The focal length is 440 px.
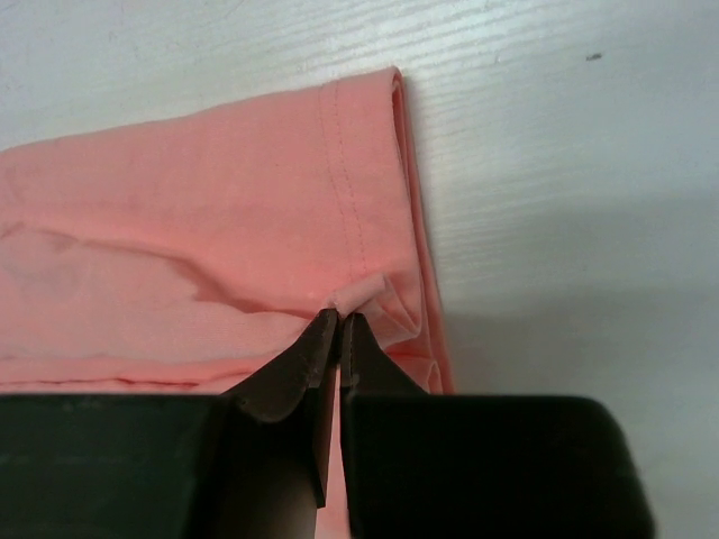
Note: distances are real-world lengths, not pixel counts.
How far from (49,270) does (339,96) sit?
163mm

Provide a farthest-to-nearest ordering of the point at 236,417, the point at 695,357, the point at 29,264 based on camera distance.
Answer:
the point at 29,264 → the point at 695,357 → the point at 236,417

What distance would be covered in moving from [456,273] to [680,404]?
0.092 metres

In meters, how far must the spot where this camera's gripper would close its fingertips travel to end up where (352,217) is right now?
0.040

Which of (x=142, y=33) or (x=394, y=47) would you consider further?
(x=142, y=33)

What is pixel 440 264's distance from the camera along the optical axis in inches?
6.67

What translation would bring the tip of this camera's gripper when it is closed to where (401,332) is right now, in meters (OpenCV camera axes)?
(0.021, 0.004, 0.009)

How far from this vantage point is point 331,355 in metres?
0.116

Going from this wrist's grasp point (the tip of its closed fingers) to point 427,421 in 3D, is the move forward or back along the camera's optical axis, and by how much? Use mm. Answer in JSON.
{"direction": "back", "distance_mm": 116}

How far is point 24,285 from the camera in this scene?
0.706 ft

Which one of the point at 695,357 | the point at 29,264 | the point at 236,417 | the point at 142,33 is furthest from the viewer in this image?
the point at 29,264

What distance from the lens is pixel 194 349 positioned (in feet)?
0.642

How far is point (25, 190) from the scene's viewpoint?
20.1 centimetres

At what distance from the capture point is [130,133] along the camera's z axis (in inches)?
7.30

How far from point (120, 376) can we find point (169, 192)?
10.2 cm

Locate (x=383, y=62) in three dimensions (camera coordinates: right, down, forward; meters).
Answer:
(0.008, -0.076, 0.155)

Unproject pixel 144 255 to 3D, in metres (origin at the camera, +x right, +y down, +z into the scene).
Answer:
(-0.094, -0.009, 0.191)

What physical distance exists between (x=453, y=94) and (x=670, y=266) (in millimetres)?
93

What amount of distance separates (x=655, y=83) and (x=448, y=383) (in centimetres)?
12.3

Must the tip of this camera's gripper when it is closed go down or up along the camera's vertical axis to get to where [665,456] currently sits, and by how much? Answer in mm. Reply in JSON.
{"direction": "down", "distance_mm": 51}

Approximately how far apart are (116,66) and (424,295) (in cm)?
16.6

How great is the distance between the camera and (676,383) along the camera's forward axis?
0.506 feet

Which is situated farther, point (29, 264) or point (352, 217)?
point (29, 264)

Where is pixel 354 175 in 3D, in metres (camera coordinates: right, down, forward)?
(-0.002, -0.036, 0.157)

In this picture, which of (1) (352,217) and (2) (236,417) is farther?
(1) (352,217)

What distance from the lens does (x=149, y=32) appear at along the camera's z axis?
18.1cm

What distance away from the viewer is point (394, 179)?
153 millimetres
